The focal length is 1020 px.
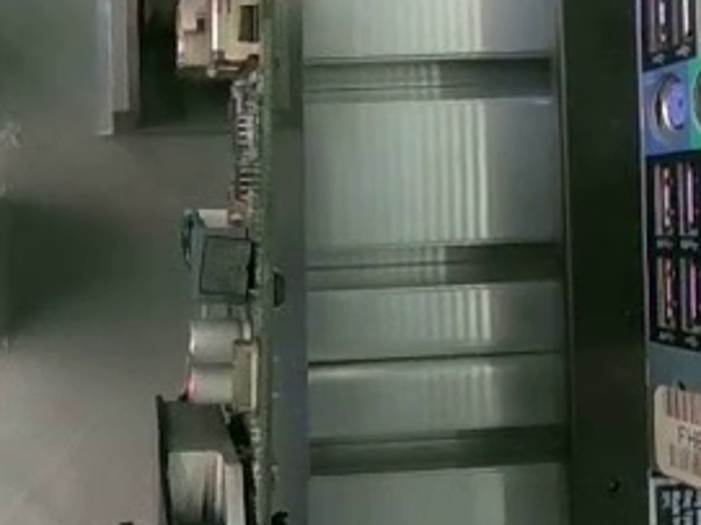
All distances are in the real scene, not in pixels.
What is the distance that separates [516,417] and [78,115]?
113 mm

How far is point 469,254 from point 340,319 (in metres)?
0.031

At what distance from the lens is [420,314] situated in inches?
8.79

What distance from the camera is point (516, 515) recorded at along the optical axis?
228 millimetres

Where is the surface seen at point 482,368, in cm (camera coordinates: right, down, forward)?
(2.7, 2.3, 22.6)

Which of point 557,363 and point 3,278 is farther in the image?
point 557,363

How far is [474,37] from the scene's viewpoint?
0.733ft

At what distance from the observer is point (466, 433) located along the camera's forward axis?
22.6 cm

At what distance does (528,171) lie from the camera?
22.6 cm

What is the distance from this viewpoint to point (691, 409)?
0.654 ft

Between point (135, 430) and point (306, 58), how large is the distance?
8.6 centimetres

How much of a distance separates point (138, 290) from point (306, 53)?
62 millimetres

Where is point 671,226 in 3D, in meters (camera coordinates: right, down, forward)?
(0.059, -0.007, 0.203)

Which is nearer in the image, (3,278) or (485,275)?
(3,278)

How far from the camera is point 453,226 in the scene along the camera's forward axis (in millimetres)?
224

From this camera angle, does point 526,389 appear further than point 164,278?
Yes

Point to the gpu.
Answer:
(231,280)

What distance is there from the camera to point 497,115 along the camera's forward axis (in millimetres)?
225
